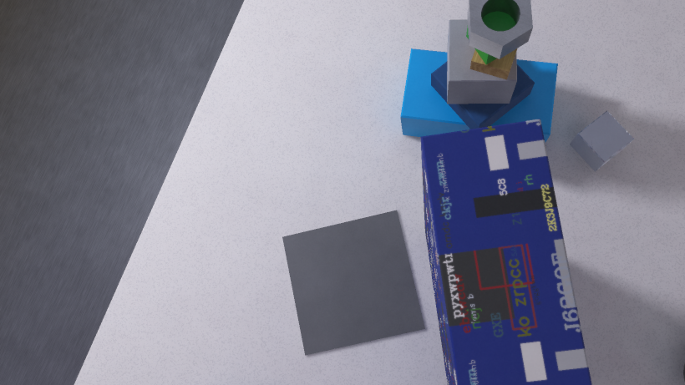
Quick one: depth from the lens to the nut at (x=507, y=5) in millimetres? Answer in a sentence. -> Relative to the camera, the nut at (x=507, y=5) sits at a depth of 422 mm.
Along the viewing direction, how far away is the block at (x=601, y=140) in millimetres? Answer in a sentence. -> From the lens, the block at (x=601, y=140) is about 544 mm away.
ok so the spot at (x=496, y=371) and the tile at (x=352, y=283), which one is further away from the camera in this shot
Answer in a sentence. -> Between the spot at (x=496, y=371) and the tile at (x=352, y=283), the more distant from the lens is the tile at (x=352, y=283).
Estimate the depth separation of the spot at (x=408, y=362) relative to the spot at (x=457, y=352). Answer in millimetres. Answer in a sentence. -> The depth gap between the spot at (x=457, y=352) and the farther spot at (x=408, y=362) is 283 mm.
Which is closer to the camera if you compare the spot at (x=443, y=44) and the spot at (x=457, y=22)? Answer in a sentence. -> Weighing the spot at (x=443, y=44) against the spot at (x=457, y=22) for camera distance, the nearer is the spot at (x=457, y=22).
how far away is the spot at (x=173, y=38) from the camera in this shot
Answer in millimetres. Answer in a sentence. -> In this image, the depth of the spot at (x=173, y=38) is roughly 1537 mm.
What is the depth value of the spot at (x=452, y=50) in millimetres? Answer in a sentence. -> The camera sees the spot at (x=452, y=50) at a depth of 475 mm.
